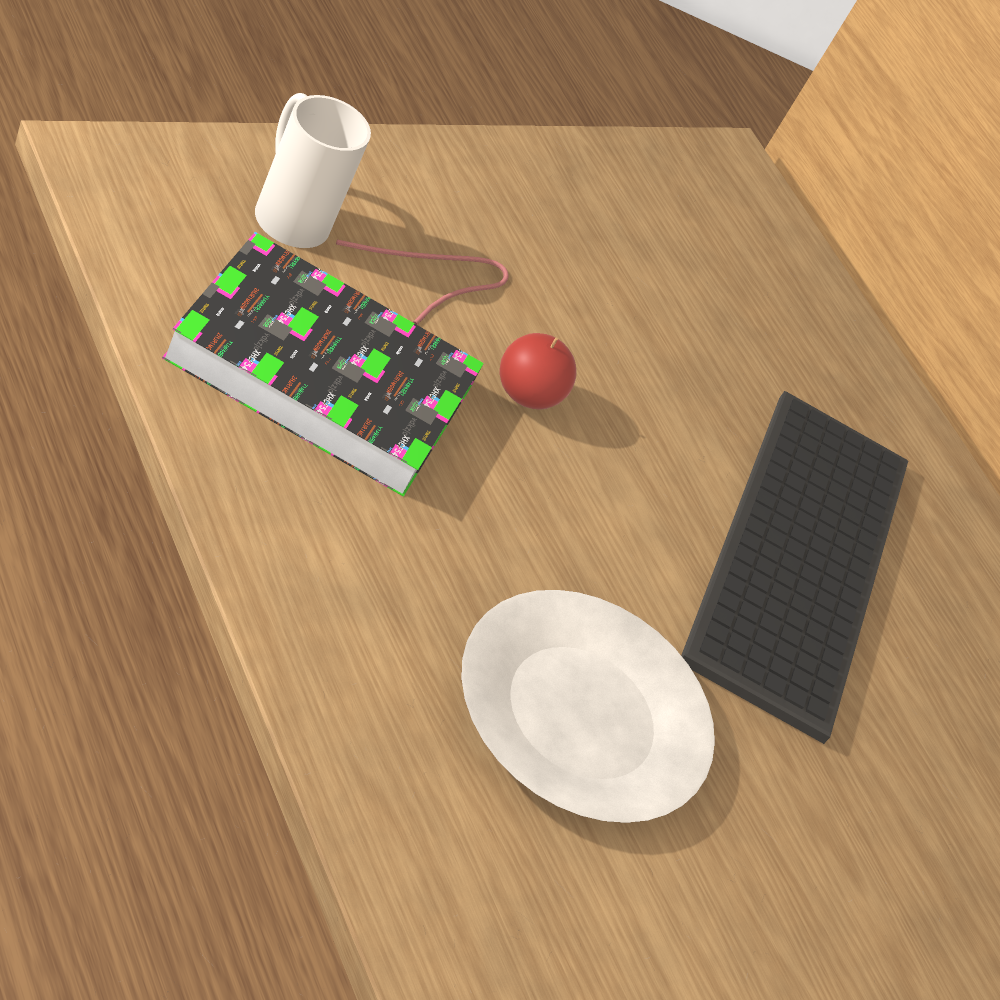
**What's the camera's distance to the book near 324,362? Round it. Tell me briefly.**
In camera coordinates, the book near 324,362 has a depth of 1.5 meters.

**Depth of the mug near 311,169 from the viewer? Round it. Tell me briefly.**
The range from the camera to the mug near 311,169 is 1.6 meters.

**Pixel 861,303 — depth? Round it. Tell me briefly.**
Pixel 861,303 lies at roughly 1.9 meters from the camera.

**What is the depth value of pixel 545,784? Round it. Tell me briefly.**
The depth of pixel 545,784 is 1.3 meters.

